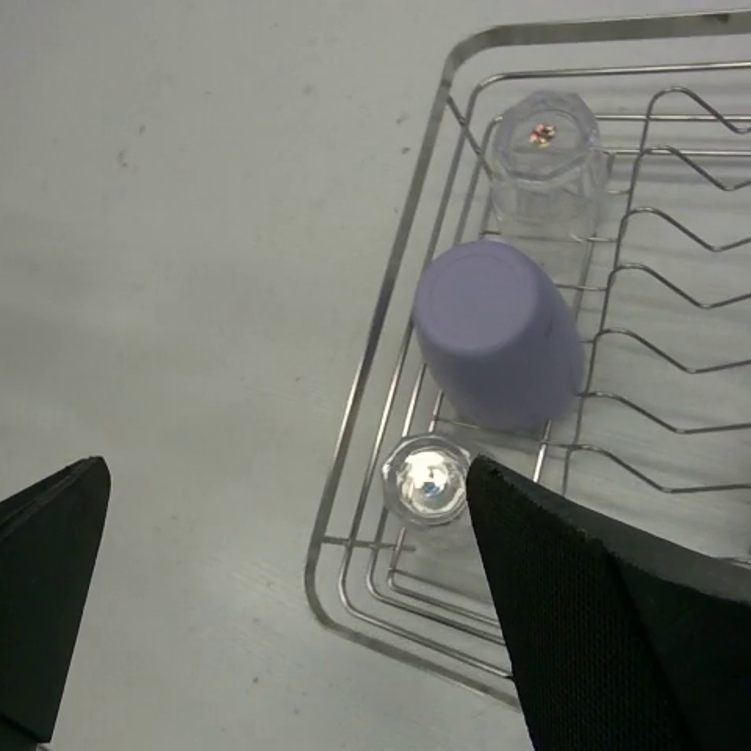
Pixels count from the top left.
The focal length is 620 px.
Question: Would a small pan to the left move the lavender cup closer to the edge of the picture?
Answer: yes

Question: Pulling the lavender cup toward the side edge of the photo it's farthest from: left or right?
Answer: left

